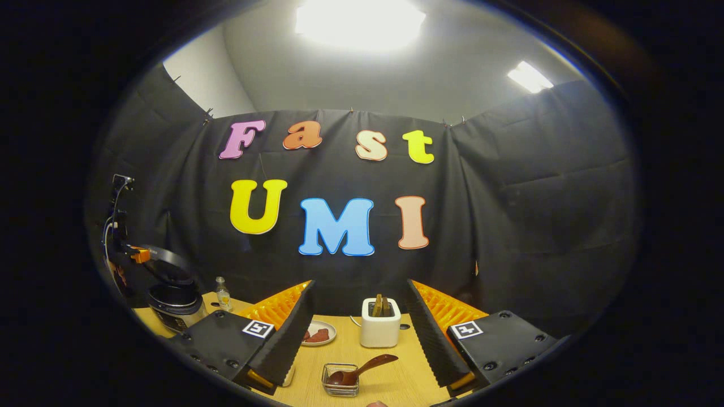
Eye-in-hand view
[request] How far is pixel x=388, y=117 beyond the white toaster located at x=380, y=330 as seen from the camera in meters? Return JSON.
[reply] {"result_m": 0.715}
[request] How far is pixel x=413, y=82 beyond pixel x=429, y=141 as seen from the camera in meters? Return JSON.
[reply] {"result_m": 0.708}
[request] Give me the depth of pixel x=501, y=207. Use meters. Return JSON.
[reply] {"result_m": 0.705}
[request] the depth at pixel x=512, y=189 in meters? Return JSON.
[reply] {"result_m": 0.657}
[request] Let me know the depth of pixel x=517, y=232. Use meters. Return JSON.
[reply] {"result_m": 0.598}
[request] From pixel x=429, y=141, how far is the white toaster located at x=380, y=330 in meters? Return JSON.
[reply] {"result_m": 1.232}
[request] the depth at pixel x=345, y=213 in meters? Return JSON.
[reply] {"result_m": 0.897}
